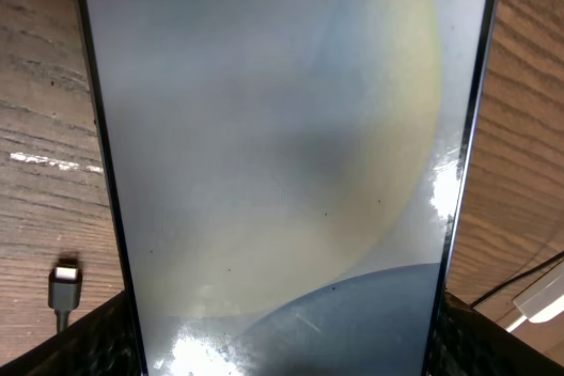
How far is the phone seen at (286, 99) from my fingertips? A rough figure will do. Approximately 6 cm
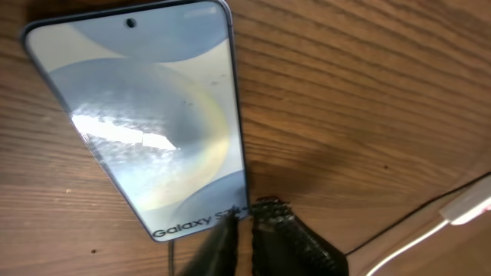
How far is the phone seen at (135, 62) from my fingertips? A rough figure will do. Approximately 8 cm
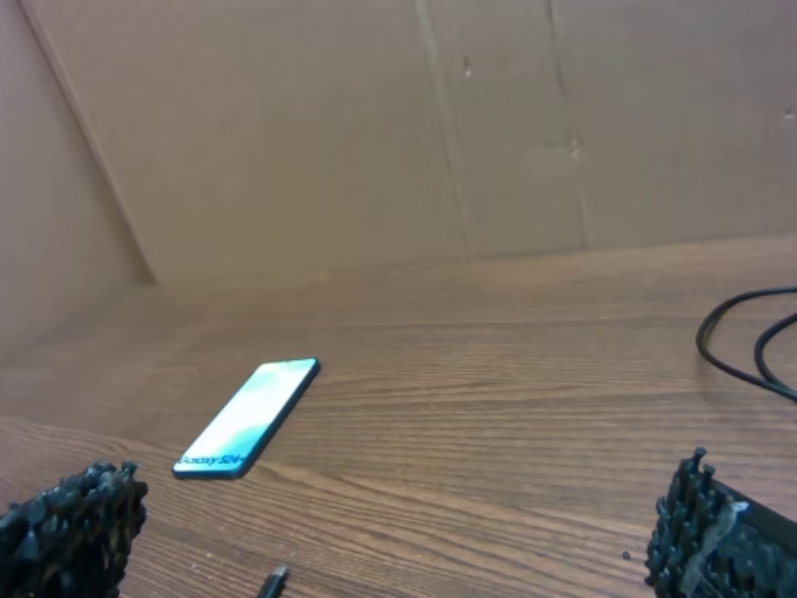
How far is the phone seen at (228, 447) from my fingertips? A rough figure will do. Approximately 40 cm
